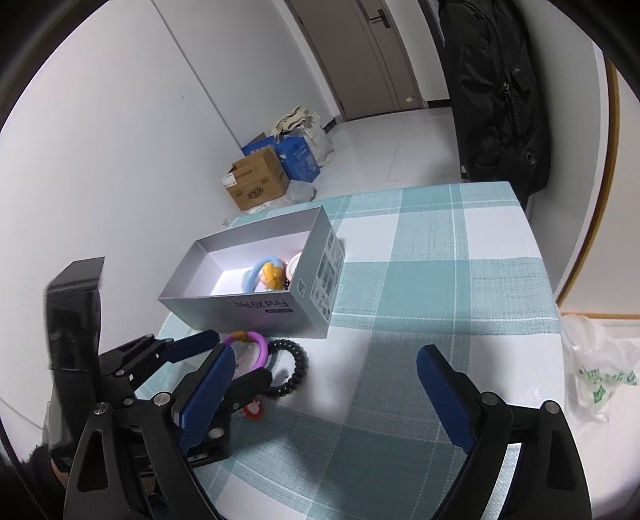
(1) Please tell me the depth of the spot at (412, 293) as seen from the camera. Roughly is fine. Tell me briefly.
Solution: Approximately 0.19m.
(2) Looking at this photo, is the spot at (329, 206) farther from the camera than the spot at (254, 94)?
Solution: No
(3) Between the spot at (453, 409) and the spot at (153, 276), what's closest to the camera? Answer in a sentence.
Solution: The nearer one is the spot at (453, 409).
